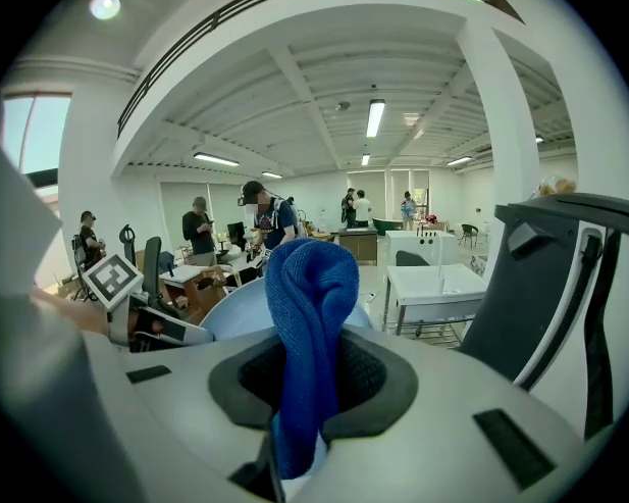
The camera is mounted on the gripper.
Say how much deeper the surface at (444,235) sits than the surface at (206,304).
1840 millimetres.
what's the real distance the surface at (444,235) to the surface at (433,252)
466 millimetres.
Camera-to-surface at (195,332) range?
167 millimetres.
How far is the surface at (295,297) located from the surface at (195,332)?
195 millimetres.
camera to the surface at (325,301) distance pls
87 millimetres.
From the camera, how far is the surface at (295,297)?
81 millimetres.
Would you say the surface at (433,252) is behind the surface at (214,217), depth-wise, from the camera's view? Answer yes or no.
No.
